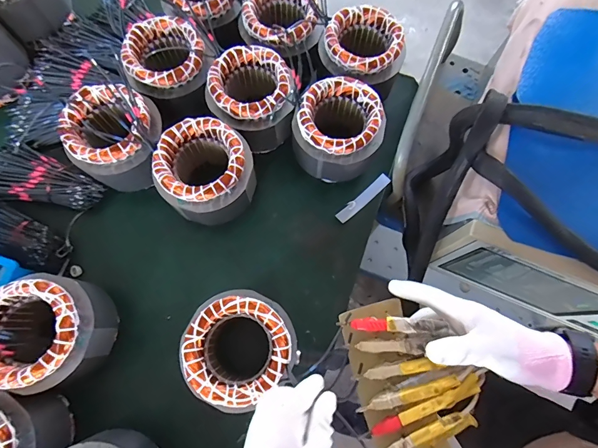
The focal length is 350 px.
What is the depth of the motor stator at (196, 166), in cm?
56.2
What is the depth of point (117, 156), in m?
0.516
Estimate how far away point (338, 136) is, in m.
0.535
